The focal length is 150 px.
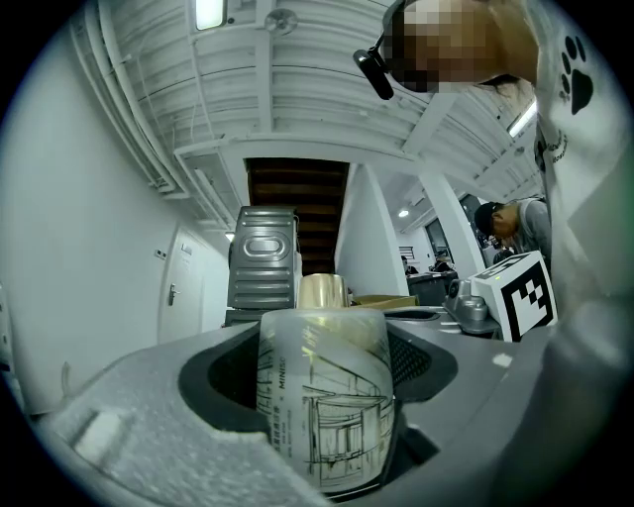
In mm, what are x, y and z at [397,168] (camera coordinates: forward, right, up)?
(1596, 983, 1023)

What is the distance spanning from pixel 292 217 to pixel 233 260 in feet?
1.885

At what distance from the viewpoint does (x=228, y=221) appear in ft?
7.889

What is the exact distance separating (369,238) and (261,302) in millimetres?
1206

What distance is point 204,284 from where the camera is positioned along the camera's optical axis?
2504 millimetres

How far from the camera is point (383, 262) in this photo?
1288mm

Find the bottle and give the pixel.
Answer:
(322, 396)

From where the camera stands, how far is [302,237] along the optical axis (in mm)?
2326

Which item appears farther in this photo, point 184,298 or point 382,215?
point 184,298

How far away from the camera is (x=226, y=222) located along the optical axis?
238.6 centimetres

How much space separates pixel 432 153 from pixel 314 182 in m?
1.714

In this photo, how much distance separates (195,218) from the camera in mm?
2260

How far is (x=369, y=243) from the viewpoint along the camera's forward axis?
1.535 m

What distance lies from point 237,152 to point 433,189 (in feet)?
7.453

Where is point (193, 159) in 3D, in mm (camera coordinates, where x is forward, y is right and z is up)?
(1359, -1546, 1131)

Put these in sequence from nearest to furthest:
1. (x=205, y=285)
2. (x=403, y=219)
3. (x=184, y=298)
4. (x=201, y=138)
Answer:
(x=201, y=138) → (x=184, y=298) → (x=205, y=285) → (x=403, y=219)

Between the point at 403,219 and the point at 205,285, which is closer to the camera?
the point at 205,285

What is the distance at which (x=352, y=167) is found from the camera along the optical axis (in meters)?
1.787
